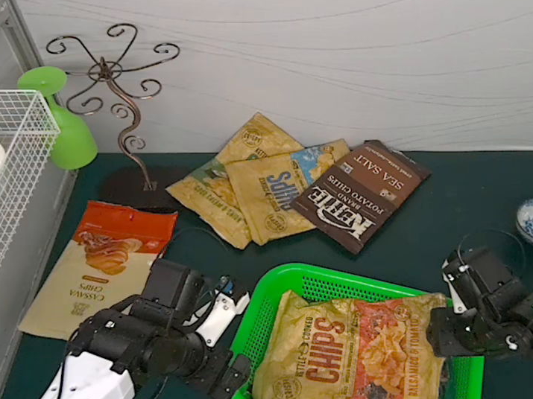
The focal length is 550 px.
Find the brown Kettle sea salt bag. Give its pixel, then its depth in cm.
(356, 199), 113.4 cm
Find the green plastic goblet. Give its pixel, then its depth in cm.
(74, 148), 97.9 cm
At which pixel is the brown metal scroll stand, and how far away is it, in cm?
(124, 184), 116.5 cm
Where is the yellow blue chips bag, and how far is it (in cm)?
(248, 205), 111.6 cm
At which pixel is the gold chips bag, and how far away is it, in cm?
(257, 149), 123.3 cm
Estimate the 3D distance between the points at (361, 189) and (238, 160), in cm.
28.6
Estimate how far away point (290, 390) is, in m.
0.849
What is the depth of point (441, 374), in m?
0.854
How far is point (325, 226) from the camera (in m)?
1.097
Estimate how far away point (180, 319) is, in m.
0.628
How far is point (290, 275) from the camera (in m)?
0.942
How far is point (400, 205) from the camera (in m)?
1.134
